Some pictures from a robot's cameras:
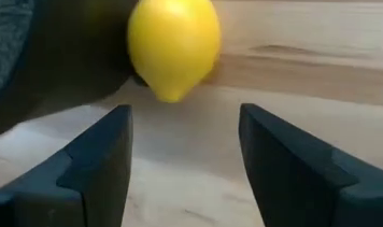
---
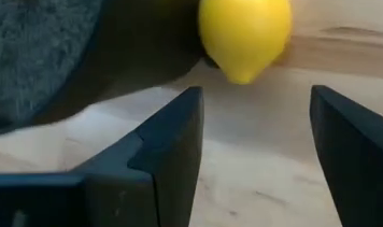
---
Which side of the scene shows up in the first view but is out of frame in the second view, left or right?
right

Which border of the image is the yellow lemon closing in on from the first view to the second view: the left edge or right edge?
right edge

